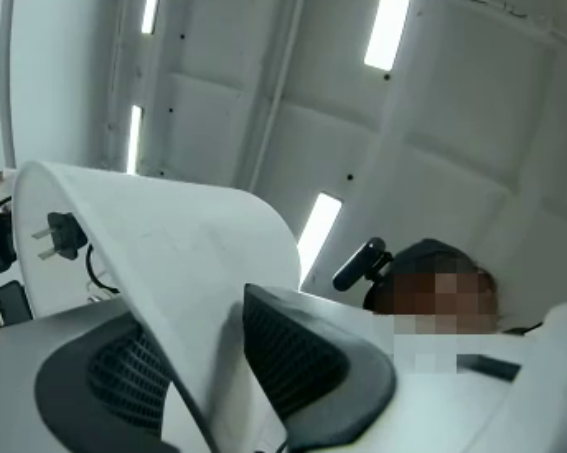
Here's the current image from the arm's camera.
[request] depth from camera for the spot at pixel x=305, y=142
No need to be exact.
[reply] 264 centimeters.
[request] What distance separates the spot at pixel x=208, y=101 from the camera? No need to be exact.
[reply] 274 centimeters.
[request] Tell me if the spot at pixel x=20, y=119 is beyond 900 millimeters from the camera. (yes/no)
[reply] Yes.
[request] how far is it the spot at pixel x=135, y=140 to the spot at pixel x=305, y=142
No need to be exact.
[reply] 213 centimeters.
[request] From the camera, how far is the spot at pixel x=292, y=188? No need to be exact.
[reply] 291 centimeters.
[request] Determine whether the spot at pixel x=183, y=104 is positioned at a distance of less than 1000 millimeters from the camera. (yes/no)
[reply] No.
